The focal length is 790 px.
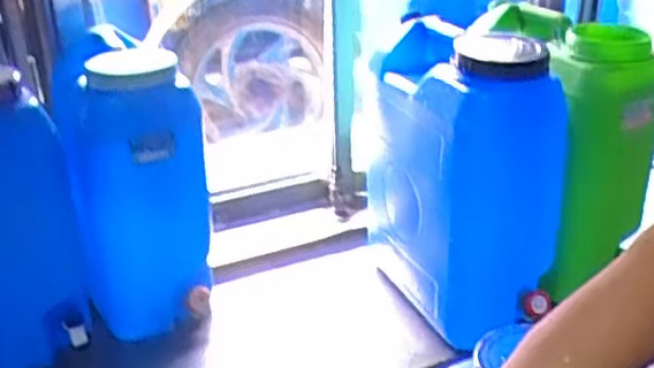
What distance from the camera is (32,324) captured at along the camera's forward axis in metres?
1.092

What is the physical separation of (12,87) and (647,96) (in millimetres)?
874

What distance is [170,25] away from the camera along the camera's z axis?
2.428 m

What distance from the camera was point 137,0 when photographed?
2.359m

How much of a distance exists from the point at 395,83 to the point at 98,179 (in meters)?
0.435

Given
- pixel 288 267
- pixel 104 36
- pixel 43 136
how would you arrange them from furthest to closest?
1. pixel 288 267
2. pixel 104 36
3. pixel 43 136

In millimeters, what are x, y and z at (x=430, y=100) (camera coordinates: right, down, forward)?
(135, -109, 1035)

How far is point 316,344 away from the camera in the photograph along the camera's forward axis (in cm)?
145.9

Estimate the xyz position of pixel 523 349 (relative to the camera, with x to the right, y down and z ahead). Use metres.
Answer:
(0.143, 0.120, 0.578)

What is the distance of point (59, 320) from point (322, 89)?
150.5 centimetres

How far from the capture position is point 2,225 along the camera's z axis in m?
1.057

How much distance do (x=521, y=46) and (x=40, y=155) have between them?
25.33 inches

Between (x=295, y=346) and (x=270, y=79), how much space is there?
48.35 inches

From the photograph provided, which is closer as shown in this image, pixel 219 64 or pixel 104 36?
pixel 104 36

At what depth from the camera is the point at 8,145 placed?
1019 millimetres

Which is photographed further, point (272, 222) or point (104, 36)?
point (272, 222)

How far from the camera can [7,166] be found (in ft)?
3.381

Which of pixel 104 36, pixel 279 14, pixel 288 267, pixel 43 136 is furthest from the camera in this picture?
pixel 279 14

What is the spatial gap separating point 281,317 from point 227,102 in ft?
4.097

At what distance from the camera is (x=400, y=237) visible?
1.182m

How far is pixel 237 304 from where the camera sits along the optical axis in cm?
145.5

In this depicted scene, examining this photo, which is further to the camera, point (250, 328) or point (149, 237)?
point (250, 328)

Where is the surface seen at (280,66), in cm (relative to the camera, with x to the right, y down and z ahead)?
(-14.9, -37.7, 252.2)
